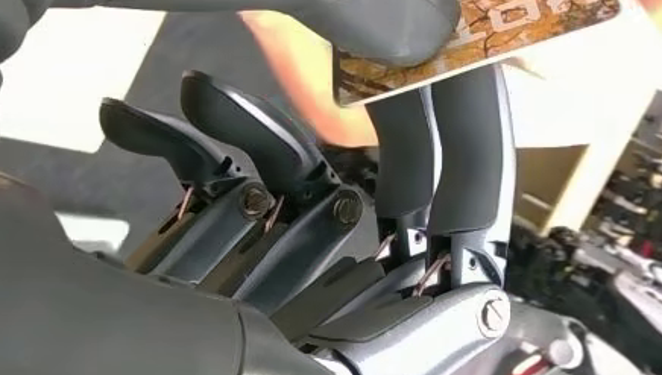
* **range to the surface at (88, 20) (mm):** 570
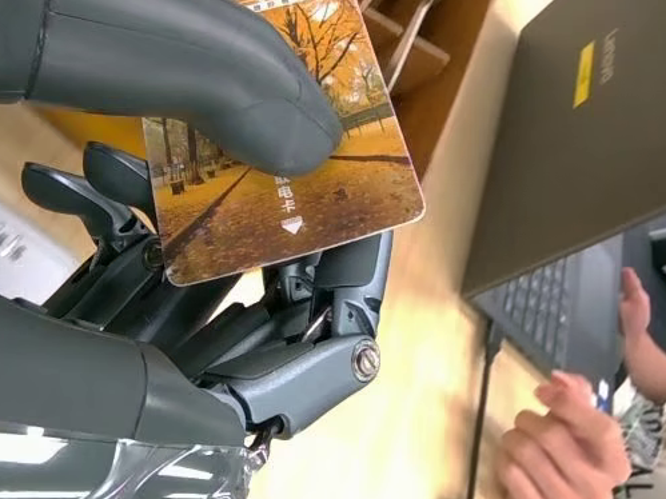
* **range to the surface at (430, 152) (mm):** 257
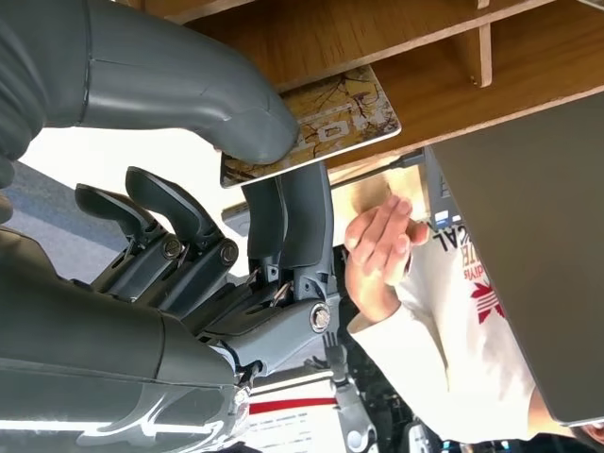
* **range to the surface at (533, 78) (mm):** 156
